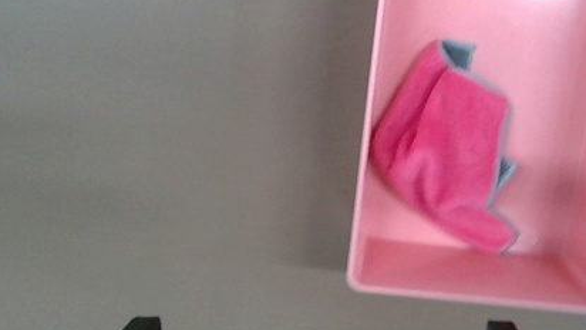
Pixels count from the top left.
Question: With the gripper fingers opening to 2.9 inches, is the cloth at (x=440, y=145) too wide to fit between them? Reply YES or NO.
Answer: YES

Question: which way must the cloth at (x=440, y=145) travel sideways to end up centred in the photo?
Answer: left

